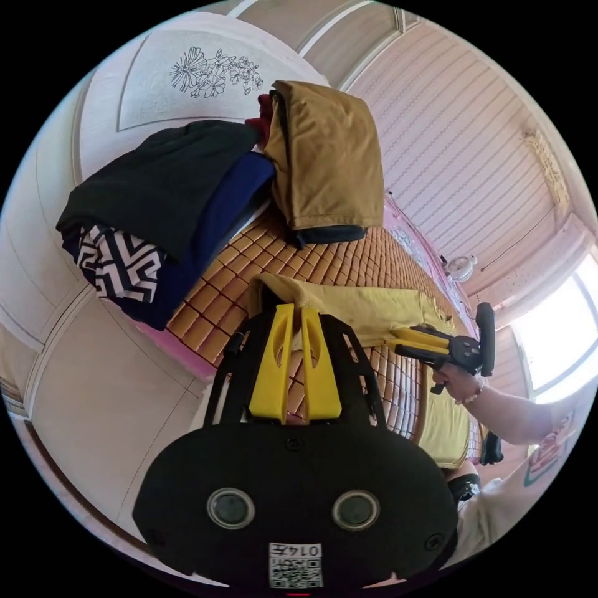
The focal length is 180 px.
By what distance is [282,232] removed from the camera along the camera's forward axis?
0.33m

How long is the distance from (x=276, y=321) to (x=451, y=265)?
161.8cm

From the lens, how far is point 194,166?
0.13 m

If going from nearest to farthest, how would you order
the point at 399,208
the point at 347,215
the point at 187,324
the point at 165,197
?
the point at 165,197 < the point at 187,324 < the point at 347,215 < the point at 399,208

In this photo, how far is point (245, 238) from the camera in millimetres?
275

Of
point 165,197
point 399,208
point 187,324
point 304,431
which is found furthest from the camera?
point 399,208

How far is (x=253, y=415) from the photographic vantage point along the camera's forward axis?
59mm

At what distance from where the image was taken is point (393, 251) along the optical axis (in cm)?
62.5

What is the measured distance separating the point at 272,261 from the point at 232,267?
69mm

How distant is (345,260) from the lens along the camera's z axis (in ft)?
1.28

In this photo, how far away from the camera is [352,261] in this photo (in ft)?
1.34

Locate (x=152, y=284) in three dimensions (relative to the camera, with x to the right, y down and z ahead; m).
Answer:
(-0.123, -0.016, 0.112)

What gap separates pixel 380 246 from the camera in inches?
22.07

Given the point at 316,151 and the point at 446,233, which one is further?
the point at 446,233

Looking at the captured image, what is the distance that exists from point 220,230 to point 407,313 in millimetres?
455

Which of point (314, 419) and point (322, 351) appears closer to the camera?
point (314, 419)

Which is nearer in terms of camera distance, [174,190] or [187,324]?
[174,190]

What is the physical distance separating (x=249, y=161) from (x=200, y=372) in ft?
0.94

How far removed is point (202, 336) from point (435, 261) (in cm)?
147.2

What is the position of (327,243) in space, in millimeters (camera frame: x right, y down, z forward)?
(57, -138, 384)

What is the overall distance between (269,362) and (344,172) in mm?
317

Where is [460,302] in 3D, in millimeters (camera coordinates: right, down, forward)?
(1221, -16, 1028)

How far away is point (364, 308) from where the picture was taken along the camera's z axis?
330 mm
